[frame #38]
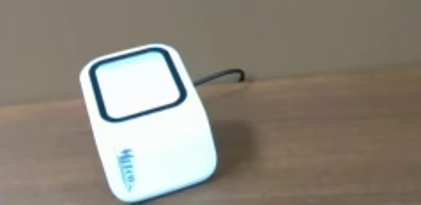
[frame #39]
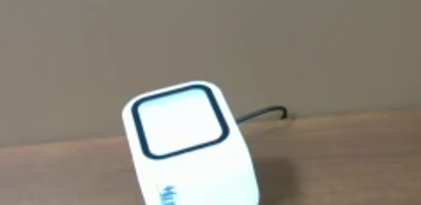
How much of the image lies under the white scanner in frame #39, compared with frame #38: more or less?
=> less
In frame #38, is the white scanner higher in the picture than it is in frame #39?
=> yes
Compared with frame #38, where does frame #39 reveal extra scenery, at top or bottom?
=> top
